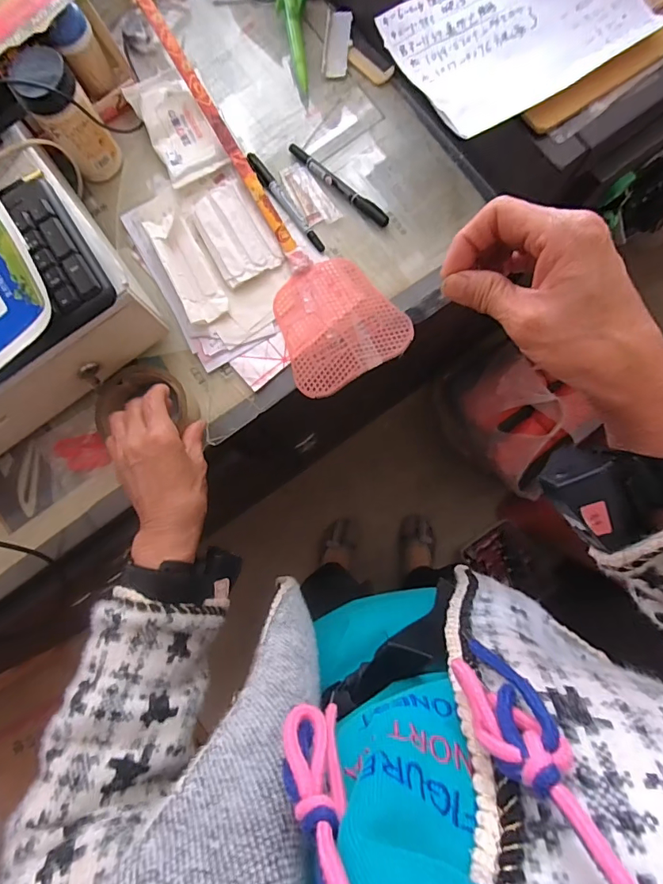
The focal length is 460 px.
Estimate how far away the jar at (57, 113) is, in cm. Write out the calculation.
Opposite edges: (23, 47), (109, 181)
Physical size parallel to the image plane ≈ 16.0 cm
Apparent size = sqrt((109 - 23)^2 + (181 - 47)^2) = 159 px
Distance = focal length * physical size / apparent size = 460 * 16.0 / 159 = 46.3 cm
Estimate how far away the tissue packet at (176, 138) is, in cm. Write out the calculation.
Opposite edges: (150, 77), (204, 177)
Physical size parallel to the image plane ≈ 12.5 cm
Apparent size = sqrt((204 - 150)^2 + (177 - 77)^2) = 114 px
Distance = focal length * physical size / apparent size = 460 * 12.5 / 114 = 50.4 cm
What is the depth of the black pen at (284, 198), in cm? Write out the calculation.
Opposite edges: (246, 154), (324, 253)
Physical size parallel to the image plane ≈ 13.5 cm
Apparent size = sqrt((324 - 246)^2 + (253 - 154)^2) = 126 px
Distance = focal length * physical size / apparent size = 460 * 13.5 / 126 = 49.3 cm
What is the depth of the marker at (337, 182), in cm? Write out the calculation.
Opposite edges: (288, 148), (388, 224)
Physical size parallel to the image plane ≈ 13.5 cm
Apparent size = sqrt((388 - 288)^2 + (224 - 148)^2) = 126 px
Distance = focal length * physical size / apparent size = 460 * 13.5 / 126 = 49.3 cm
